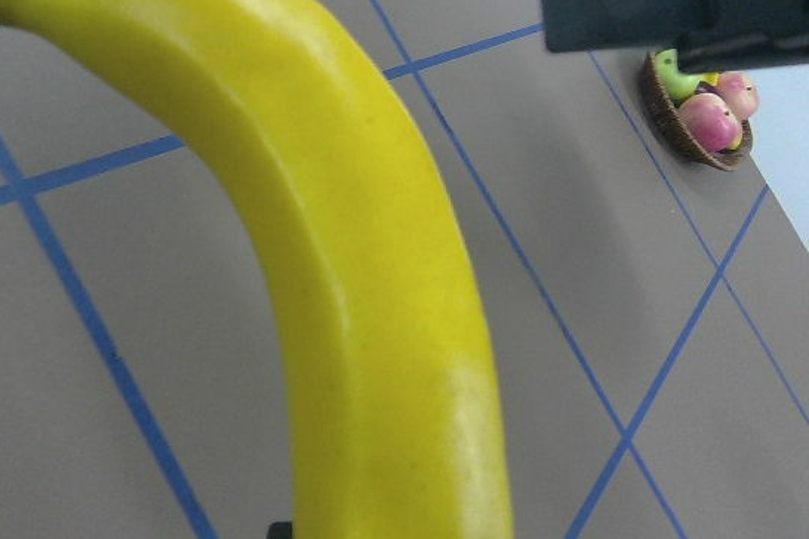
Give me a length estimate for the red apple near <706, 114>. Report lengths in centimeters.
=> 8.7 centimeters
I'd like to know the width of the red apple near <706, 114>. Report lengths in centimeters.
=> 5.7 centimeters
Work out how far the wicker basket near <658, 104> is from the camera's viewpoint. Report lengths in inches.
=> 38.0 inches
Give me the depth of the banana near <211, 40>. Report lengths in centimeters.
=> 11.8 centimeters
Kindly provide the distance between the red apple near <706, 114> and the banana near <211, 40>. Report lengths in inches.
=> 38.8 inches
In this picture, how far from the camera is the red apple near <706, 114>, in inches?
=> 37.2 inches
